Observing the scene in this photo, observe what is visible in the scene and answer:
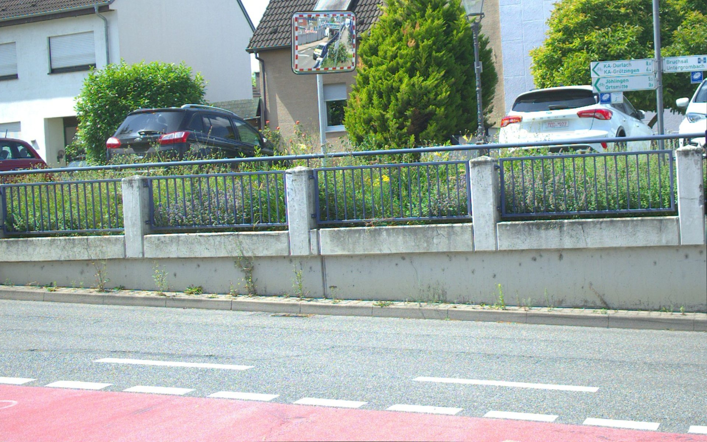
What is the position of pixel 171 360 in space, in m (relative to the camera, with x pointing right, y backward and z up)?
(-1.61, -11.35, -1.28)

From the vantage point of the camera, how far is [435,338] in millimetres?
13614

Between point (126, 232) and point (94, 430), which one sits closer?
point (94, 430)

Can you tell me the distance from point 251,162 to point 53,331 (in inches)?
237

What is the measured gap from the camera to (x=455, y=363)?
11.5 m

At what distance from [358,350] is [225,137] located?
7.68 m

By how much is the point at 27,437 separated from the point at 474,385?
387 cm

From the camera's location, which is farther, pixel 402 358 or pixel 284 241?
pixel 284 241

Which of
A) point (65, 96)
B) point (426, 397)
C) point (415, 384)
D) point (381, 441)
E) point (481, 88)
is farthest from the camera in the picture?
point (65, 96)

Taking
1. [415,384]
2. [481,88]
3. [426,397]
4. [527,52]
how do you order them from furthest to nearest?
[527,52] → [481,88] → [415,384] → [426,397]

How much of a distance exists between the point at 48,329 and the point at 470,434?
23.0 feet

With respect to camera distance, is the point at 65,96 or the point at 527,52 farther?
the point at 65,96

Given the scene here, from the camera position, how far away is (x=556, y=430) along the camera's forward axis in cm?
838

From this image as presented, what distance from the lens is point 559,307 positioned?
15.6m

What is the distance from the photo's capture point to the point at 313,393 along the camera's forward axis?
9.64 meters

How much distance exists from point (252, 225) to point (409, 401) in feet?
27.6

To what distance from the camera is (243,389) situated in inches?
386

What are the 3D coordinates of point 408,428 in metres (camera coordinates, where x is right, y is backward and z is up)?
(0.38, -8.36, -1.39)

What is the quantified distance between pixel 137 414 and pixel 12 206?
1108 cm

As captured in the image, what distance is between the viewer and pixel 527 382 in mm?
10404

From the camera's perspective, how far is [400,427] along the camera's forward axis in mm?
8432

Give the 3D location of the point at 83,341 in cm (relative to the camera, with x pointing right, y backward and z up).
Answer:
(-270, -1273, -125)

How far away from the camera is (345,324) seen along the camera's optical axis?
15.0 metres
